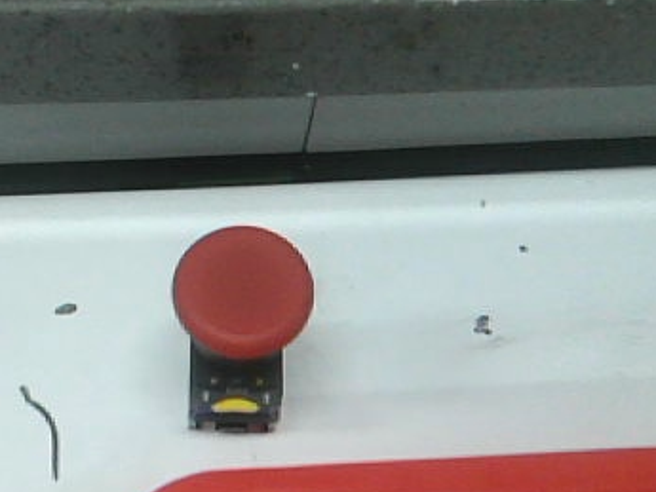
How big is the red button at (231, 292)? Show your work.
Physical span ≈ 3.7 cm
Opposite edges: (173, 292), (312, 292)
Span in pixels = 312 - 173 = 139 px
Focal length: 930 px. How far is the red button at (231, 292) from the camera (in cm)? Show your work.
Depth = focal length · physical span / span in pixels = 930 · 3.7 / 139 = 24.8 cm
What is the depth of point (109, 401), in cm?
31.5
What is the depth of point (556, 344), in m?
0.327
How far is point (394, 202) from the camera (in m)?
0.351
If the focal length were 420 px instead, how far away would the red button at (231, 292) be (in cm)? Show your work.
Depth = focal length · physical span / span in pixels = 420 · 3.7 / 139 = 11.2 cm
